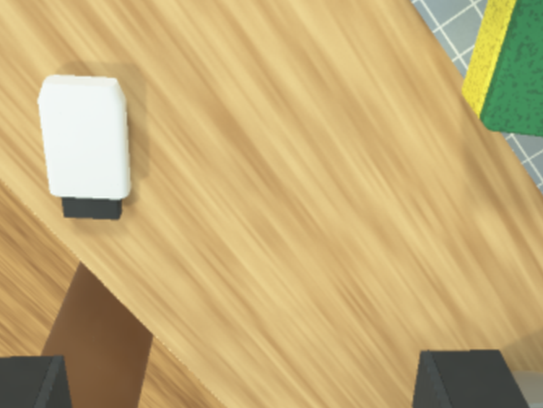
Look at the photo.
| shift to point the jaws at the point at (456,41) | right: 2.6 inches, up: 1.8 inches |
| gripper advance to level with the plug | 3.4 inches |
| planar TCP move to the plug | left: 2.0 inches, up: 0.6 inches |
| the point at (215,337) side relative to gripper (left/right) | left |
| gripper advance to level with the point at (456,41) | 3.5 inches |
